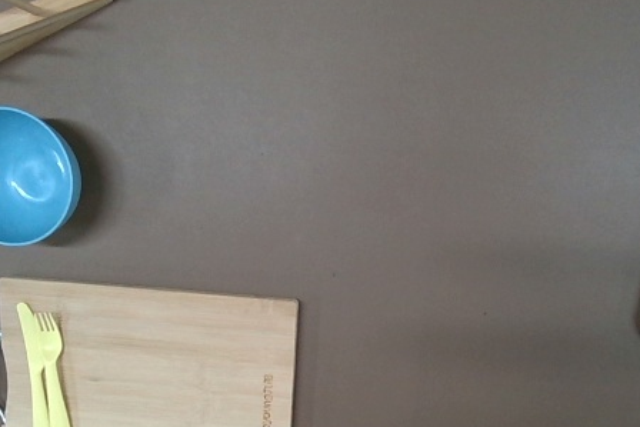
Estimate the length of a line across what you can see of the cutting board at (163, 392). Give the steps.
True size: about 32.4 cm
Edges: (7, 380), (292, 402)
Size in the image = sqrt((292 - 7)^2 + (402 - 380)^2) = 286 px
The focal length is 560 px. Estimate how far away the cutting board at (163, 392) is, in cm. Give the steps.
Depth = focal length * true size / size in the image = 560 * 32.4 / 286 = 63.4 cm
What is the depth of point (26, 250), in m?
0.604
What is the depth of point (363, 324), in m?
0.602
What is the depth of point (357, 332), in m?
0.603
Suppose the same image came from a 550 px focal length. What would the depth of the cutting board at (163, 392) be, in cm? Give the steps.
Depth = focal length * true size / size in the image = 550 * 32.4 / 286 = 62.3 cm
